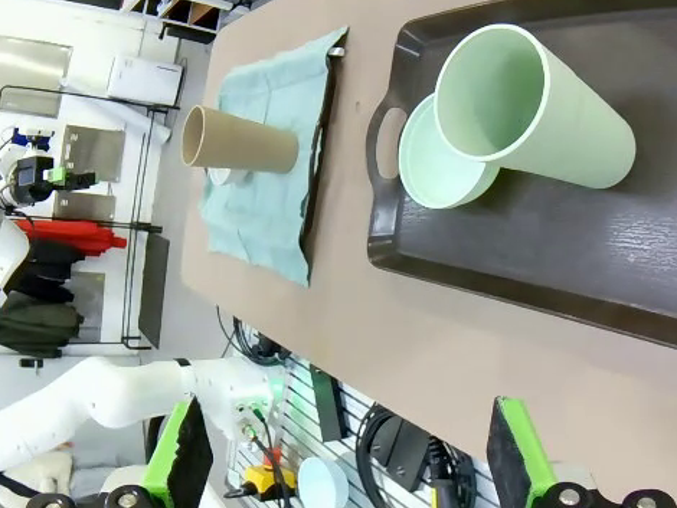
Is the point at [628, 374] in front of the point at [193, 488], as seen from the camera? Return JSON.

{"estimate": false}

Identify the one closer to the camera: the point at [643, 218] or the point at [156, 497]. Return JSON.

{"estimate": "point at [156, 497]"}

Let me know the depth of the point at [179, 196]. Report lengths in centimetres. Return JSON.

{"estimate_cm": 376.9}

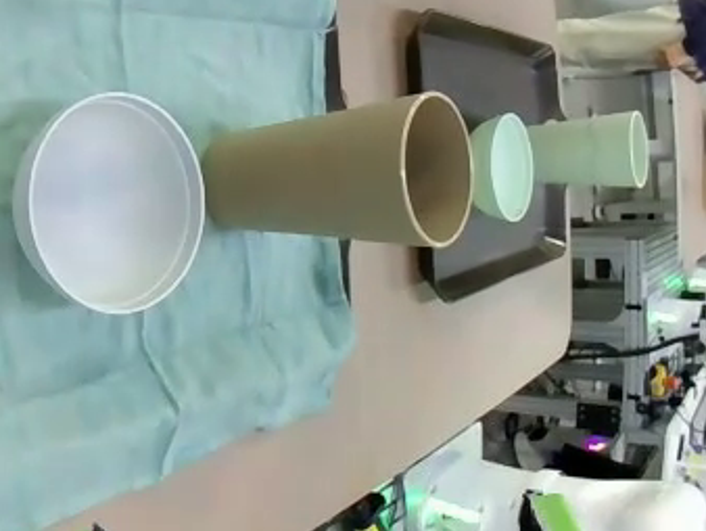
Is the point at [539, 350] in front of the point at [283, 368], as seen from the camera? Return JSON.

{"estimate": false}

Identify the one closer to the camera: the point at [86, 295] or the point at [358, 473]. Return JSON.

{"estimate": "point at [86, 295]"}

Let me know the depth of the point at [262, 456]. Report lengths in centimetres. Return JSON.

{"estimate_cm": 60.3}

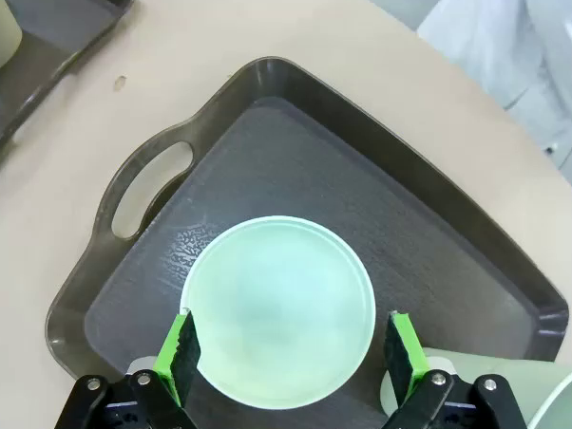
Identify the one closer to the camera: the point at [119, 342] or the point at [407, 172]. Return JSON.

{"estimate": "point at [119, 342]"}

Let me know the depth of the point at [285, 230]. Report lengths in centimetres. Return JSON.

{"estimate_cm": 19.8}

